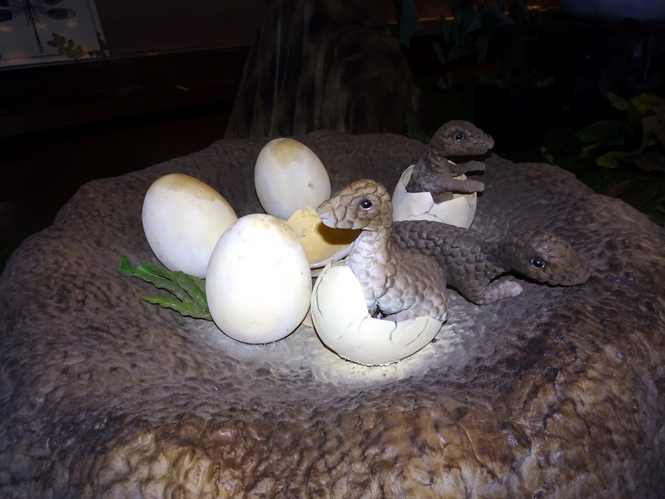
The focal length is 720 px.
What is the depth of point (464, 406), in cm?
66.5
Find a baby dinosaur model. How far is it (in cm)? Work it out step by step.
Position in the image: (492, 257)
Opposite edges: (395, 243), (590, 273)
Apparent size = √((590 − 395)² + (273 − 243)²) = 197 px
Real size ≈ 22.4 cm
Distance from the camera = focal length × real size ÷ apparent size = 720 × 22.4 ÷ 197 = 81.9 cm
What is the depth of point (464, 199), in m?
0.941
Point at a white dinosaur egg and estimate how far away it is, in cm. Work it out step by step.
Position in the image: (359, 325)
Opposite edges: (312, 294), (416, 351)
Apparent size = √((416 − 312)² + (351 − 294)²) = 119 px
Real size ≈ 12.6 cm
Distance from the camera = focal length × real size ÷ apparent size = 720 × 12.6 ÷ 119 = 76.2 cm
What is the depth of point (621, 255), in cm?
80.5
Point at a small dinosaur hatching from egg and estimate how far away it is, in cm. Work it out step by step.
Position in the image: (382, 257)
Opposite edges: (340, 191), (441, 321)
Apparent size = √((441 − 340)² + (321 − 191)²) = 165 px
Real size ≈ 17.6 cm
Distance from the camera = focal length × real size ÷ apparent size = 720 × 17.6 ÷ 165 = 76.8 cm
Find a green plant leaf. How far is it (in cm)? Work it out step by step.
Position in the image: (173, 286)
Opposite edges: (120, 260), (210, 312)
Apparent size = √((210 − 120)² + (312 − 260)²) = 104 px
Real size ≈ 12.5 cm
Distance from the camera = focal length × real size ÷ apparent size = 720 × 12.5 ÷ 104 = 86.5 cm
